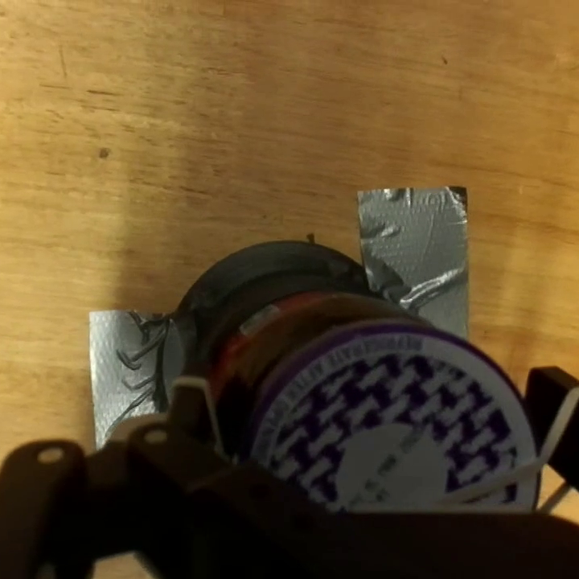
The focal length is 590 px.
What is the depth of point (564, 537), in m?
0.090
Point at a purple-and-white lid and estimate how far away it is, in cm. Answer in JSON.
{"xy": [388, 419], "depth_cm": 13.0}
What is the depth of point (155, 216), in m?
0.246
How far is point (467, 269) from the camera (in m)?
0.263
